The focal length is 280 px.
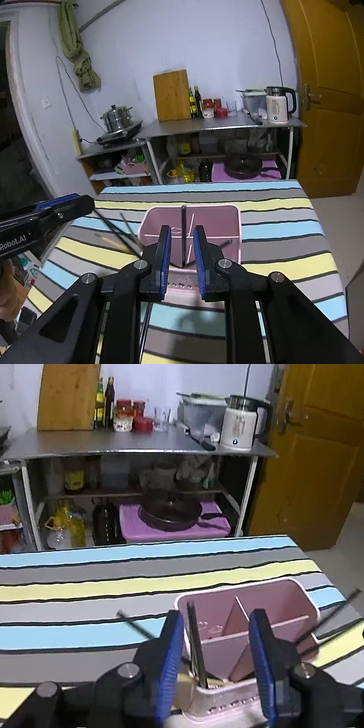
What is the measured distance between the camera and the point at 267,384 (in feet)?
4.494

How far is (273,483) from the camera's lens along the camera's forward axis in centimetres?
139.4

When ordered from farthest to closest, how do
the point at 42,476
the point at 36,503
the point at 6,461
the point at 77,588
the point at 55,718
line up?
the point at 42,476 > the point at 36,503 > the point at 6,461 > the point at 77,588 > the point at 55,718

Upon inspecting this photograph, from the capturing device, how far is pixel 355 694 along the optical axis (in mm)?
60

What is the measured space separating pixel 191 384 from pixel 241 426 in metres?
0.488

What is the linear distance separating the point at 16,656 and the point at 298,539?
5.719ft

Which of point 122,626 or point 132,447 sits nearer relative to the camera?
point 122,626

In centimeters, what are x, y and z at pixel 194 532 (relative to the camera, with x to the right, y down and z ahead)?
(5.9, -6.1, 130.7)

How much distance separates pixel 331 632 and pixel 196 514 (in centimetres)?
97.7

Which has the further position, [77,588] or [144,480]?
[144,480]

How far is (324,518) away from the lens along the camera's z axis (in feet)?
5.471

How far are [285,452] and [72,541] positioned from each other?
1.227 m

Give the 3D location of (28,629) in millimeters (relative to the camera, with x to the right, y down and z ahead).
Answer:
(-235, 124, 358)

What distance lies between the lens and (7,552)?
4.265 feet

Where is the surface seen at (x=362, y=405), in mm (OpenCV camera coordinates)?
(1012, -826, 1184)

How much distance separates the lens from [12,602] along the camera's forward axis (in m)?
0.398

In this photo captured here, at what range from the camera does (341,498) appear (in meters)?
1.598

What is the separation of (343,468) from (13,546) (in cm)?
195.5

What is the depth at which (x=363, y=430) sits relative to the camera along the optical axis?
1.299 m

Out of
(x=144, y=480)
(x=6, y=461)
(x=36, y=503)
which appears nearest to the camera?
(x=6, y=461)

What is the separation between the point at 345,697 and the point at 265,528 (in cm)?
158.0

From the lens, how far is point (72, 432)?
1186 mm

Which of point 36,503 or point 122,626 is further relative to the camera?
point 36,503
